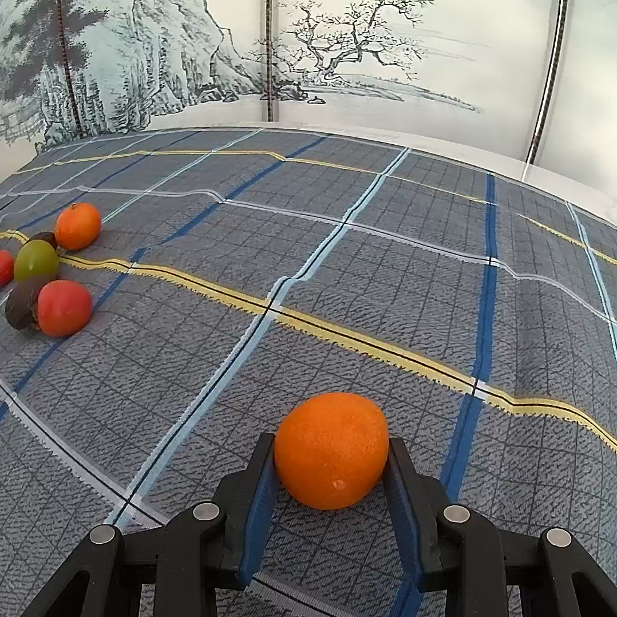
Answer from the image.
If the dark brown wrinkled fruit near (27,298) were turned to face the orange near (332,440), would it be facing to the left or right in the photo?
Right.
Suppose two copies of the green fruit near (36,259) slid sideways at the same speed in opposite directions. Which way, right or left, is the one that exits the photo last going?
Right.
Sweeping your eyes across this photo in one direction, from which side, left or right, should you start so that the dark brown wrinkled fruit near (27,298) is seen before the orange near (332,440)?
Left.
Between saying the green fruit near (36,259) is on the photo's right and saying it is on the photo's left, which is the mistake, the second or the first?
The first.
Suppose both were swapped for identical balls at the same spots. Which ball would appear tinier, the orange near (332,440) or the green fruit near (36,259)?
The green fruit.
